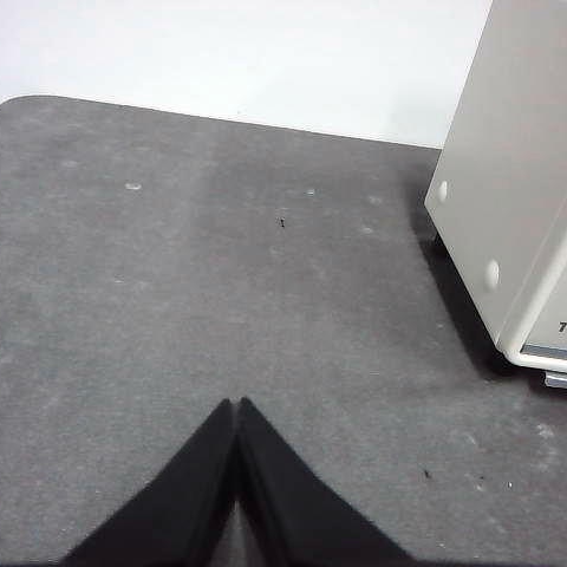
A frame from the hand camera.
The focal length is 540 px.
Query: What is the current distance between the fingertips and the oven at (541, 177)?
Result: Approximately 24.1 centimetres.
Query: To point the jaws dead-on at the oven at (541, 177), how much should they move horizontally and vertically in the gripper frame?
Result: 15.9 centimetres to the right, 2.4 centimetres up.
